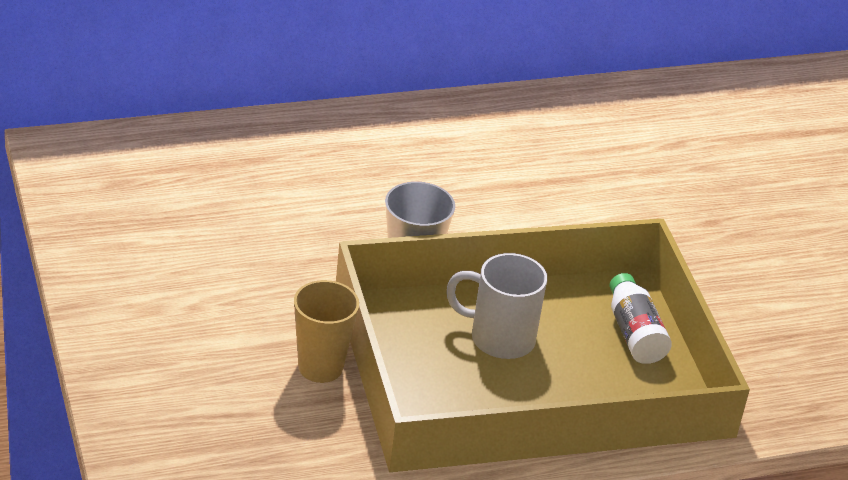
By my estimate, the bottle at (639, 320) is 2.3 m from the camera.
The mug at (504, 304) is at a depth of 2.3 m.
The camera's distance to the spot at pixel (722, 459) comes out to 2.2 m.
